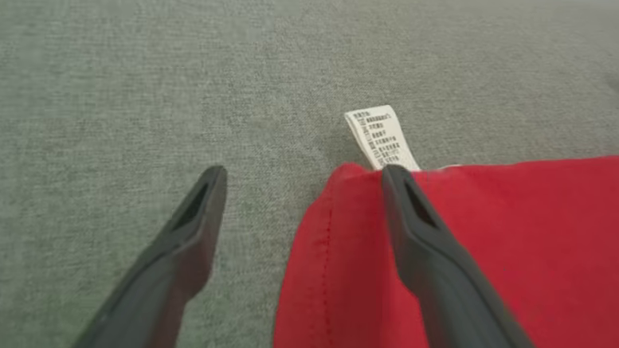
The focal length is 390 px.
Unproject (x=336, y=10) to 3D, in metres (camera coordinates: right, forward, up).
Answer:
(0.016, 0.231, 0.099)

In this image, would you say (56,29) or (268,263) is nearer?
(268,263)

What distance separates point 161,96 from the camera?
146 millimetres

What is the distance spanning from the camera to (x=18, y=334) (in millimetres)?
93

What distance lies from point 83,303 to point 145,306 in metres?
0.044

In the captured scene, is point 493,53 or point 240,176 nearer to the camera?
point 240,176

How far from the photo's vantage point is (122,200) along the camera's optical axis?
0.118 m

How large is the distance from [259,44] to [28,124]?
102mm

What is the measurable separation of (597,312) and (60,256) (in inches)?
6.53

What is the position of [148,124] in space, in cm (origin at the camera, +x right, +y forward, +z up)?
(-5.7, 13.7, 1.8)

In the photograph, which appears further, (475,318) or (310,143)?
(310,143)

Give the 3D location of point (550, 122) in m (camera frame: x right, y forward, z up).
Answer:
(0.126, 0.207, 0.027)

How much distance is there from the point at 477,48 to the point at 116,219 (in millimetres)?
225

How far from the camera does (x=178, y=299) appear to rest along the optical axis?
0.078 metres

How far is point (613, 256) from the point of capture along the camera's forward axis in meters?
0.150

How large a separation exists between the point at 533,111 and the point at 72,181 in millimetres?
217

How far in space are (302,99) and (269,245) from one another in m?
0.069

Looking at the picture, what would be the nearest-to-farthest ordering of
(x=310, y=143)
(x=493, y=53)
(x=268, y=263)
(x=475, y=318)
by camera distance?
(x=475, y=318), (x=268, y=263), (x=310, y=143), (x=493, y=53)

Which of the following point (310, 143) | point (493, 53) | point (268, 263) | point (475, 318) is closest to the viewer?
point (475, 318)

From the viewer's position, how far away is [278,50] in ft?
0.604

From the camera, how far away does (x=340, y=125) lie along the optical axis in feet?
0.534

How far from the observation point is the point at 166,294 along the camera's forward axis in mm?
73

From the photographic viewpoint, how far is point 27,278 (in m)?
0.100
